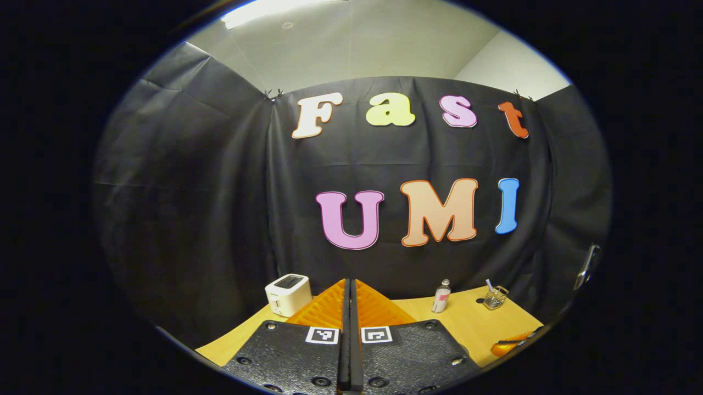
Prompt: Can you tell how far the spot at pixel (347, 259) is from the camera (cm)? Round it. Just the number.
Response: 79

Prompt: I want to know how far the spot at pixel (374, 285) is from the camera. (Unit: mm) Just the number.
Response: 763

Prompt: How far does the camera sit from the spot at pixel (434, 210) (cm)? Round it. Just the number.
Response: 69

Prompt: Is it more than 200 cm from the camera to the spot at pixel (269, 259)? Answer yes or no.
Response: no

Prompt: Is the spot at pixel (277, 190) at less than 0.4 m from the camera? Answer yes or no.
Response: no

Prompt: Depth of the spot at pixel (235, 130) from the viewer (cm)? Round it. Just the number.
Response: 73

